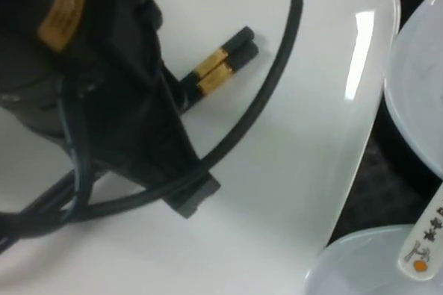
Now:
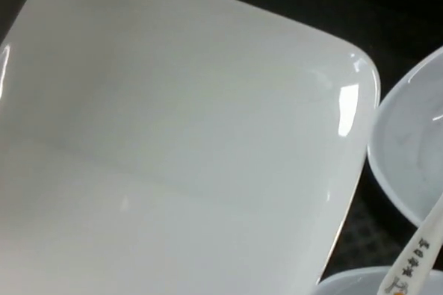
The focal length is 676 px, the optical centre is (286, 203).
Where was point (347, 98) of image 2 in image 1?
[361, 25]
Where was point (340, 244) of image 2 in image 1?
[352, 195]
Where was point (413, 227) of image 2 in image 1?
[436, 179]
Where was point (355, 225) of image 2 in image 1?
[369, 172]
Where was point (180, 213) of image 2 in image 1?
hidden
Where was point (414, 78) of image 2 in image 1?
out of view
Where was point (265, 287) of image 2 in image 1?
[268, 245]
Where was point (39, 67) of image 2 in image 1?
out of view
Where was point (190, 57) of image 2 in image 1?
out of view
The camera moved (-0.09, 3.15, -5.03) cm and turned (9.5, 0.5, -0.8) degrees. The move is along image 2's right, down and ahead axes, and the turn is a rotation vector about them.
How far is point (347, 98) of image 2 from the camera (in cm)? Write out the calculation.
Same point in image 1: (361, 25)
Lens distortion: small
Without the rotation = (361, 25) rotated by (-9.5, -0.5, 0.8) degrees = (355, 142)
Disparity in y = 142 - 98 = 44 px
Pixels from centre = 142 - 203 = -61 px
Depth = (focal length × move down - pixels from centre × move ahead) / disparity = (676 × 3.15 - (-61) × (-5.03)) / 44 = (2129.4 - 306.83) / 44 = 1822.57 / 44 = 41.4 cm
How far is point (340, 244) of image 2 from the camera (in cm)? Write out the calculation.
Same point in image 1: (352, 195)
Lens distortion: small
Without the rotation = (352, 195) rotated by (-9.5, -0.5, 0.8) degrees = (346, 309)
Disparity in y = 309 - 244 = 65 px
Pixels from centre = 309 - 203 = 106 px
Depth = (focal length × move down - pixels from centre × move ahead) / disparity = (676 × 3.15 - 106 × (-5.03)) / 65 = (2129.4 - (-533.18)) / 65 = 2662.58 / 65 = 41.0 cm
